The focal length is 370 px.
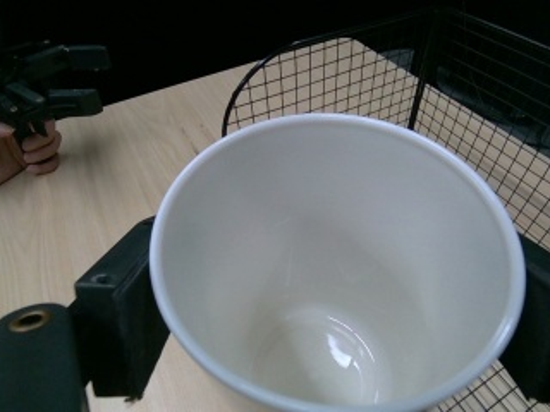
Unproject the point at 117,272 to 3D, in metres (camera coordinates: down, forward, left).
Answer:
(0.012, 0.068, 0.028)

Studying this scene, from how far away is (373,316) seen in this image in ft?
0.372

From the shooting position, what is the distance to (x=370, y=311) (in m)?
0.114

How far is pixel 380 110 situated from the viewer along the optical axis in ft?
1.594

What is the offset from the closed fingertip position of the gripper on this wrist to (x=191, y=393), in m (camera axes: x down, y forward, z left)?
(0.127, 0.153, 0.070)

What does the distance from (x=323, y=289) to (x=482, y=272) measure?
2.14 inches

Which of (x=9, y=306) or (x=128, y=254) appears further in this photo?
(x=9, y=306)

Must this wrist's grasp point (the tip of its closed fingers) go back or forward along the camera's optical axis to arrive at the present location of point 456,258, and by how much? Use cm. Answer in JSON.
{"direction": "back", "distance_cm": 3.0}

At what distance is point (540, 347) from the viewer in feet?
0.217

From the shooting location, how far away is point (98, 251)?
0.355 metres

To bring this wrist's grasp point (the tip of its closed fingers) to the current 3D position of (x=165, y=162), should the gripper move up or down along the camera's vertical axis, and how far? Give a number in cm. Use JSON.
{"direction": "up", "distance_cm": 5.8}

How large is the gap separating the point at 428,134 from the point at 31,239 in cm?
44.8

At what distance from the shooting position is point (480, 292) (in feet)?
0.244

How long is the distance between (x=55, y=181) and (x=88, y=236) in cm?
10.3

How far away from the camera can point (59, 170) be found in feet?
1.431

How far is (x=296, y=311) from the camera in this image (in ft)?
0.404

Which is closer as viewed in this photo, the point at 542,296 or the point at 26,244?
the point at 542,296

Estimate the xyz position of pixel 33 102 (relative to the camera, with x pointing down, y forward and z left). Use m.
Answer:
(-0.091, 0.329, 0.211)

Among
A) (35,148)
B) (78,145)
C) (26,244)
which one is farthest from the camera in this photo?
(78,145)

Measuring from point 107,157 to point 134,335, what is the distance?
1.403 feet

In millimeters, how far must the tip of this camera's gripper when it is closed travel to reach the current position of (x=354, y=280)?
21

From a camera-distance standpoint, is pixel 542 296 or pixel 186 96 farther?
pixel 186 96

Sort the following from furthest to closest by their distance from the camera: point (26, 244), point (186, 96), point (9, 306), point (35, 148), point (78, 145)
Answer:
point (186, 96) → point (78, 145) → point (35, 148) → point (26, 244) → point (9, 306)

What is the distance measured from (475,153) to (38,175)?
49.9 centimetres

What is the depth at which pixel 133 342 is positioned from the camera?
0.068m

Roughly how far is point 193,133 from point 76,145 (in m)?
0.145

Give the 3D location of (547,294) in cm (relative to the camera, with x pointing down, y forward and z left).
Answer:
(1.5, 6.4, -4.8)
